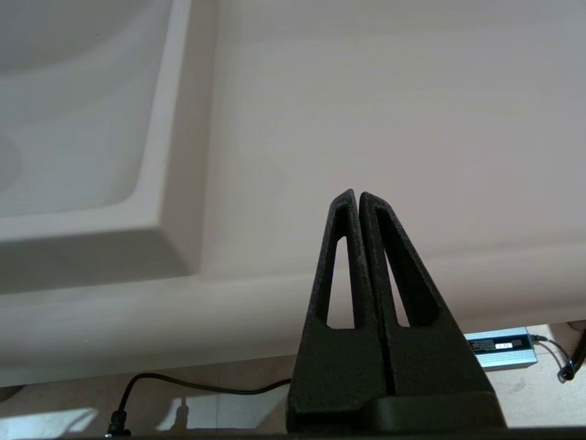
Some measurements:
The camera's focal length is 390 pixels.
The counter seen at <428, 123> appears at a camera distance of 29.5 centimetres.
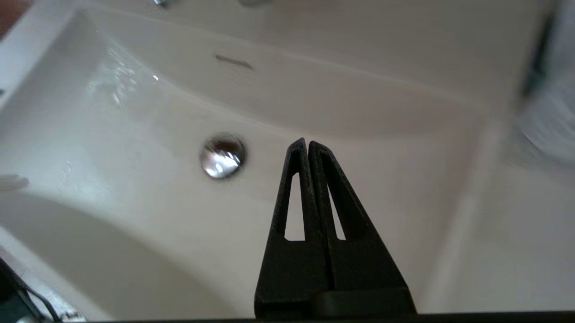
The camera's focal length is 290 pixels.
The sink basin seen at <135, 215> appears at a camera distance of 40.1 centimetres.
